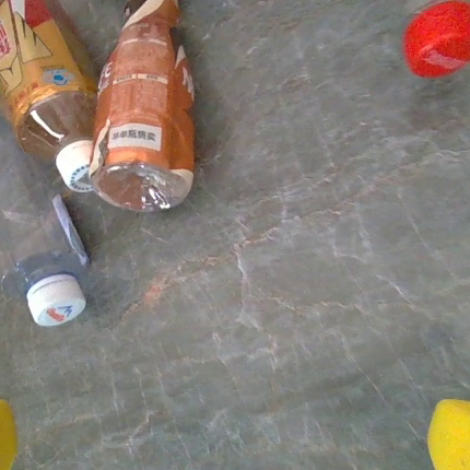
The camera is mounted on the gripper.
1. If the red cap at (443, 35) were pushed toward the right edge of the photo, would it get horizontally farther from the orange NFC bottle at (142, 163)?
yes
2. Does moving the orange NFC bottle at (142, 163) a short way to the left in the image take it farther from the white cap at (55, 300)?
no
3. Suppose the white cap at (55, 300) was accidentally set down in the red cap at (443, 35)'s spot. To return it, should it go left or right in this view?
left
